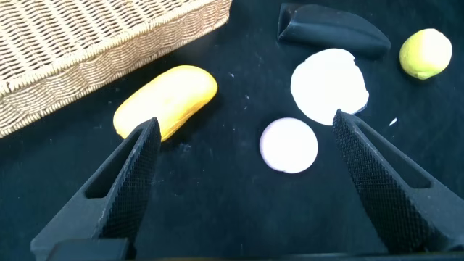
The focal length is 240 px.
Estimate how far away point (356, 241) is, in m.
0.30
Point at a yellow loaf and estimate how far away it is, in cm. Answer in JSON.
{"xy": [172, 96], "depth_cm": 24.3}
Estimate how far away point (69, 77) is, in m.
0.23
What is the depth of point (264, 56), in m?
0.34
